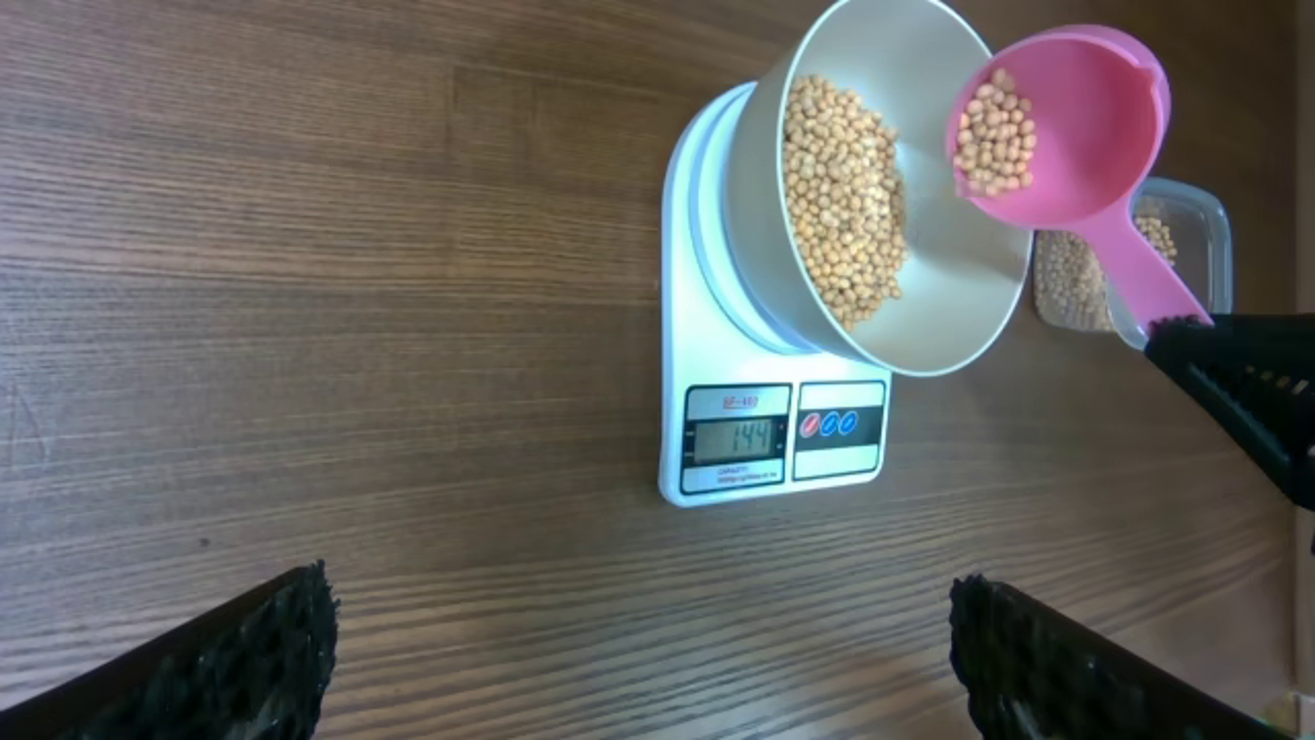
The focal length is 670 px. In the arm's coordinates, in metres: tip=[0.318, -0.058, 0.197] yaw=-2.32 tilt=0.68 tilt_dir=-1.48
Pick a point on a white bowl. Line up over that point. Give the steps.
White bowl: pixel (896, 50)
Going straight down, the gripper lands at: (417, 462)
Error right in the image ~ 0.202 m
Error up in the image ~ 0.195 m
Image right, in the arm's axes = (cos(yaw), sin(yaw)) = (cos(-2.32), sin(-2.32)) = (-0.681, -0.732)
Image up, in the arm's axes = (-sin(yaw), cos(yaw)) = (0.732, -0.681)
Move = error right * image right + error up * image up = 0.202 * (-0.681, -0.732) + 0.195 * (0.732, -0.681) = (0.005, -0.281) m
New position = tip + move = (0.318, -0.058) + (0.005, -0.281) = (0.323, -0.339) m
Distance to move = sqrt(0.005**2 + (-0.281)**2) = 0.281 m
Lined up to begin with (within 0.02 m)? 0.281 >= 0.02, so no
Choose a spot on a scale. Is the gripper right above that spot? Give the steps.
Scale: pixel (773, 408)
Going straight down, the gripper lands at: (417, 462)
Error right in the image ~ 0.176 m
Error up in the image ~ 0.023 m
Image right, in the arm's axes = (cos(yaw), sin(yaw)) = (cos(-2.32), sin(-2.32)) = (-0.681, -0.732)
Image up, in the arm's axes = (-sin(yaw), cos(yaw)) = (0.732, -0.681)
Move = error right * image right + error up * image up = 0.176 * (-0.681, -0.732) + 0.023 * (0.732, -0.681) = (-0.103, -0.144) m
New position = tip + move = (0.318, -0.058) + (-0.103, -0.144) = (0.215, -0.202) m
Distance to move = sqrt((-0.103)**2 + (-0.144)**2) = 0.177 m
Lined up (within 0.02 m)? 0.177 >= 0.02, so no
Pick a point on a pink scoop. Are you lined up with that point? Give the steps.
Pink scoop: pixel (1083, 70)
Going straight down, the gripper lands at: (417, 462)
Error right in the image ~ 0.199 m
Error up in the image ~ 0.147 m
Image right, in the arm's axes = (cos(yaw), sin(yaw)) = (cos(-2.32), sin(-2.32)) = (-0.681, -0.732)
Image up, in the arm's axes = (-sin(yaw), cos(yaw)) = (0.732, -0.681)
Move = error right * image right + error up * image up = 0.199 * (-0.681, -0.732) + 0.147 * (0.732, -0.681) = (-0.028, -0.246) m
New position = tip + move = (0.318, -0.058) + (-0.028, -0.246) = (0.290, -0.304) m
Distance to move = sqrt((-0.028)**2 + (-0.246)**2) = 0.248 m
Lined up (within 0.02 m)? 0.248 >= 0.02, so no
